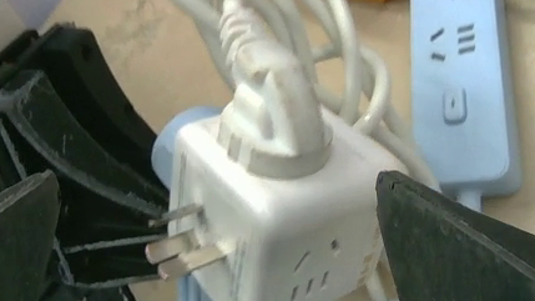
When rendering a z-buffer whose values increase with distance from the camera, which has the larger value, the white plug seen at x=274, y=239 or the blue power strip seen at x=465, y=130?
The blue power strip.
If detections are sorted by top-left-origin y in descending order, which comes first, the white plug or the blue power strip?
The white plug.
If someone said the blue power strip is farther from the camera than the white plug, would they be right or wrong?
Right.
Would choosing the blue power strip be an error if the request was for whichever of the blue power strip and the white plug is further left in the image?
Yes.
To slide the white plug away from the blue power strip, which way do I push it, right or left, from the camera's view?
Left.
